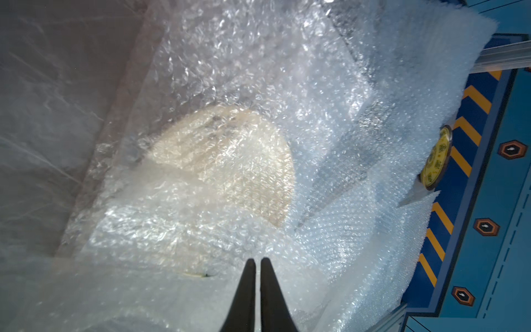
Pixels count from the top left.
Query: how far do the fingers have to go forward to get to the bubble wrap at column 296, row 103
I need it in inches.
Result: About 4.9in
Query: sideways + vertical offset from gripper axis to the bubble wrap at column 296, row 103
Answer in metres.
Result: Right 0.036m and up 0.055m
